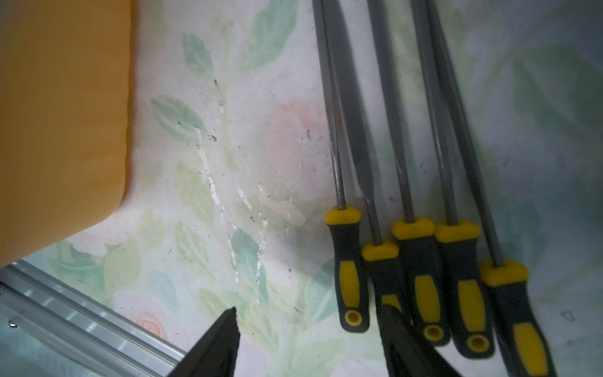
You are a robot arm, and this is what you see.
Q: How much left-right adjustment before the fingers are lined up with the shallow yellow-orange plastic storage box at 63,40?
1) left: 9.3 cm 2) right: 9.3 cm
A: 1
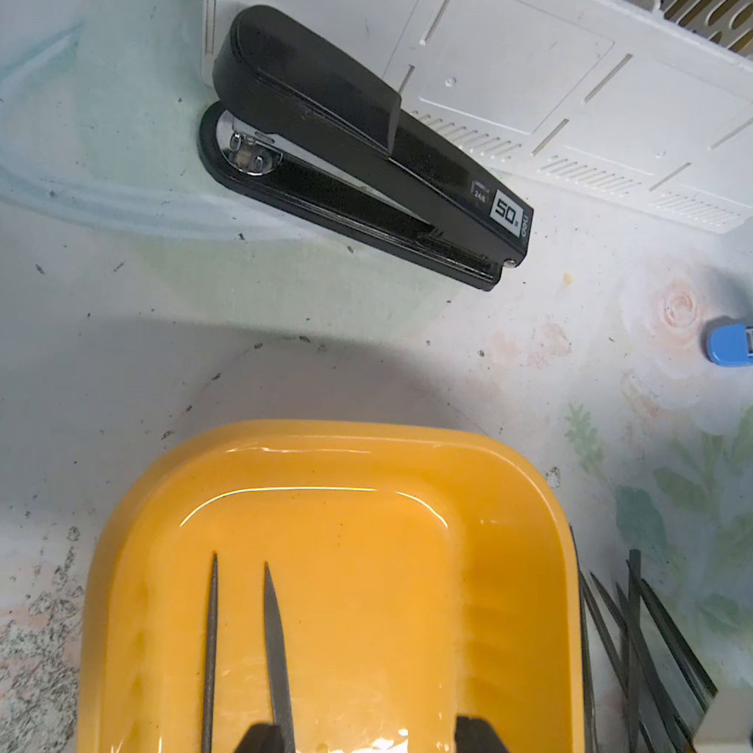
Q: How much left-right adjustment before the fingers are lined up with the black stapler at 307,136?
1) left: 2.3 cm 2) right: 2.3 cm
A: 1
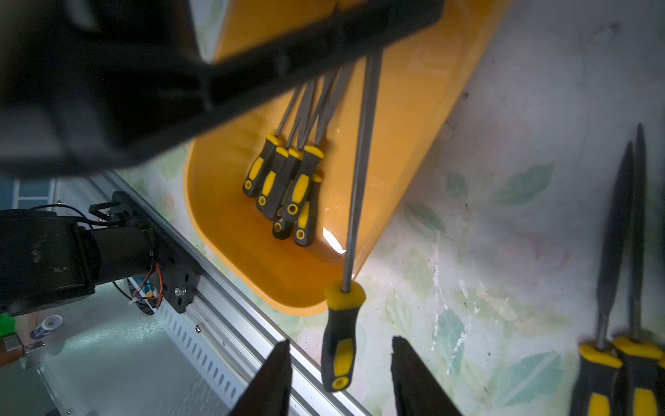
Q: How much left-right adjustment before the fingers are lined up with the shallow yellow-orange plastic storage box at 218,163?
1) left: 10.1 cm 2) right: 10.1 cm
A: 1
